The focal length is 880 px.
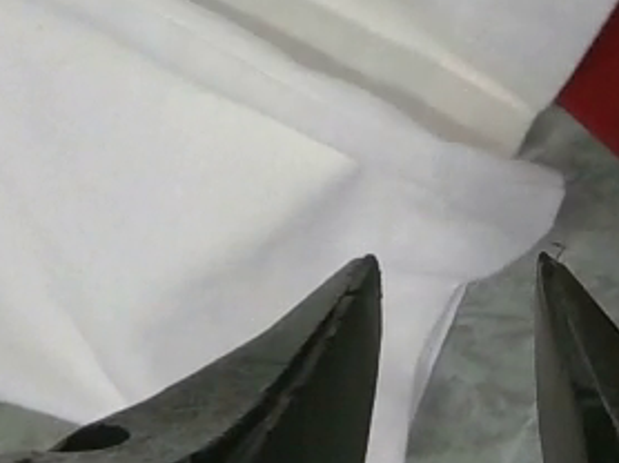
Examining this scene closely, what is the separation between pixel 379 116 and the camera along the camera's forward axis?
19.5 cm

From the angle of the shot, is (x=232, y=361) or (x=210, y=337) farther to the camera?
(x=210, y=337)

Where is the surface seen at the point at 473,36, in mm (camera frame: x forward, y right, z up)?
(162, 31, 37)

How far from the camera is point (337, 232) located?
0.22 meters

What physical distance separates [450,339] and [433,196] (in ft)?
0.16

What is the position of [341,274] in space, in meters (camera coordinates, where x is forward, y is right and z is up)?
(0.138, 0.005, -0.007)

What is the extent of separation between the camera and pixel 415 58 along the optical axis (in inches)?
7.53

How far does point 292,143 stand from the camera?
0.677ft

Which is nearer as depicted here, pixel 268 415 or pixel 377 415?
pixel 268 415

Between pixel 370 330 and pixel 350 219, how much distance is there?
0.07 meters

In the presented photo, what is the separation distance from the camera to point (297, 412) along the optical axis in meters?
0.09

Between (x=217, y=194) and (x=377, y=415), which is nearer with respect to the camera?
(x=217, y=194)

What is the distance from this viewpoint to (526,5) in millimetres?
148

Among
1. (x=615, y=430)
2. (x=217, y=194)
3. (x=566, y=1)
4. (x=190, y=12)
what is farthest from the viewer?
(x=217, y=194)

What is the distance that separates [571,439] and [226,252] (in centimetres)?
14.1

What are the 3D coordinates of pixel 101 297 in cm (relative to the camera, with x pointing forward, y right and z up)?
(23.1, -5.0, -1.6)

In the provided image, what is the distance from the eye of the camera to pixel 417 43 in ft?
0.63

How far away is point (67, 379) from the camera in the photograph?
0.24 m

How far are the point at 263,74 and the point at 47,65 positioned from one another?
0.05 m

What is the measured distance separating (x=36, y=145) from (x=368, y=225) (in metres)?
0.08

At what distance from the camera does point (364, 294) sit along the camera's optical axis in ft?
0.45

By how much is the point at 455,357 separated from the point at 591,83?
9.6cm

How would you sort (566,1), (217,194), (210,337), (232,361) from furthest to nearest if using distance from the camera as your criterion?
(210,337)
(217,194)
(566,1)
(232,361)
